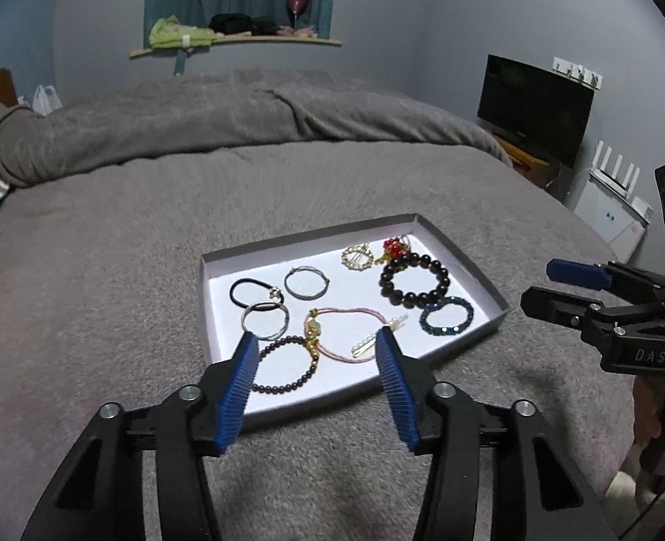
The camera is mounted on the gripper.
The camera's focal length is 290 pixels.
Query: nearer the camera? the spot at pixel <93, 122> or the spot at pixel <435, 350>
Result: the spot at pixel <435, 350>
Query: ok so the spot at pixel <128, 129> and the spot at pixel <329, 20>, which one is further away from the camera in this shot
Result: the spot at pixel <329, 20>
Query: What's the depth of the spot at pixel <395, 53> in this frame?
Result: approx. 195.3cm
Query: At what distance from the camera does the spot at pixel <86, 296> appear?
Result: approx. 25.9cm
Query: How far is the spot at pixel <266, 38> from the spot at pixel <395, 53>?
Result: approx. 113.7cm
